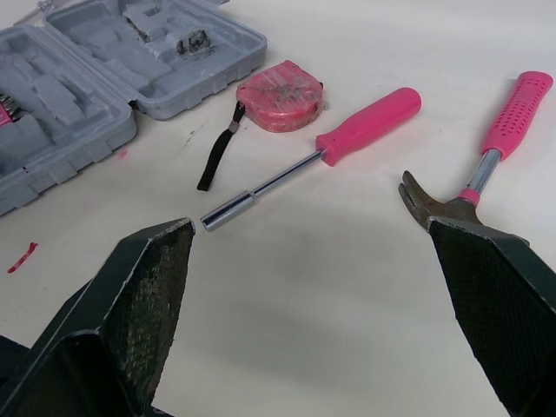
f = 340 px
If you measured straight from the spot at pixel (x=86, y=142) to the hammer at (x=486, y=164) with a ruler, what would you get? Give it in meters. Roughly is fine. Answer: 0.25 meters
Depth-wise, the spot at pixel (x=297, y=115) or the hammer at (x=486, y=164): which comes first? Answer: The hammer at (x=486, y=164)
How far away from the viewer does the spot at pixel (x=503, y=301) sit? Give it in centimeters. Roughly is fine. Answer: 7 centimeters
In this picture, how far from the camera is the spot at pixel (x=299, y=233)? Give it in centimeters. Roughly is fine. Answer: 19 centimeters
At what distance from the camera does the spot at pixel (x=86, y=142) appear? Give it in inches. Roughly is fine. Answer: 8 inches
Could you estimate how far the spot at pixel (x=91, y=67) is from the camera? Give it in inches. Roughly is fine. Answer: 11 inches
